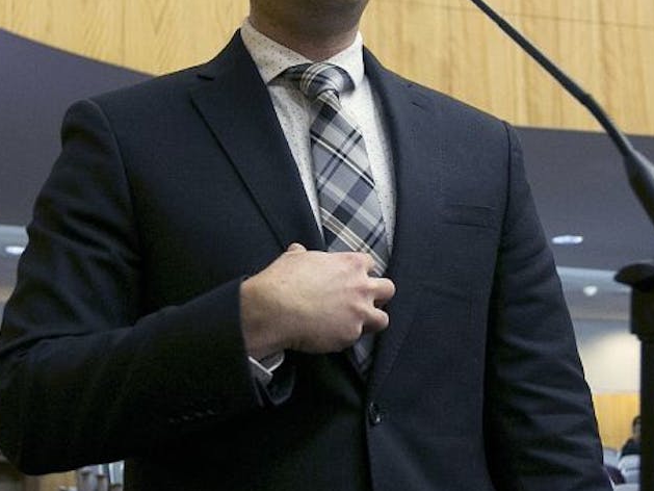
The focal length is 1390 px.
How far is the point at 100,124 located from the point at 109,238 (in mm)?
123

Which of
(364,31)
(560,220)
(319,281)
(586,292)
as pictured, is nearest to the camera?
(319,281)

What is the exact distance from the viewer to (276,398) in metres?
1.19

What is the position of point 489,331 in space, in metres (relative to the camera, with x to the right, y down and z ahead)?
(0.17, 0.09, 1.43)

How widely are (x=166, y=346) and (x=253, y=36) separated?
17.1 inches

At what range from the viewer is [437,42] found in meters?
8.18

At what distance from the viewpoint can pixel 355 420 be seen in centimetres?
126

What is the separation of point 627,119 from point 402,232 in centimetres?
738

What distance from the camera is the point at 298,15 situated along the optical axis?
1398 mm

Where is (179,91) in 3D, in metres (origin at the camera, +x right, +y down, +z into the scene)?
(-0.15, -0.16, 1.41)

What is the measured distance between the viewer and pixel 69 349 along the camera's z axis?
47.3 inches

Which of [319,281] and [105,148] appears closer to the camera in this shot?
[319,281]

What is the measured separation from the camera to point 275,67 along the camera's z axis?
1.43m

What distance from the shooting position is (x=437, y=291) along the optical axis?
1.33 meters

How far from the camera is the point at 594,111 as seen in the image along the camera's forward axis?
3.47ft

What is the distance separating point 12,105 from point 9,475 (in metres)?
10.5

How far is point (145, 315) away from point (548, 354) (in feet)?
1.36

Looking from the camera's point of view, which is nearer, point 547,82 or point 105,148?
point 105,148

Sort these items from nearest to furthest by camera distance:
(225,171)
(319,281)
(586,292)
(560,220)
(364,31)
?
(319,281) < (225,171) < (364,31) < (560,220) < (586,292)

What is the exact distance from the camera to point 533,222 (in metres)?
1.49

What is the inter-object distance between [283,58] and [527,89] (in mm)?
6888

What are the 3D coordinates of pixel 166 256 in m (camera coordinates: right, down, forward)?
(-0.15, 0.01, 1.31)

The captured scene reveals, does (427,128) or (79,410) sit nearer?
(79,410)
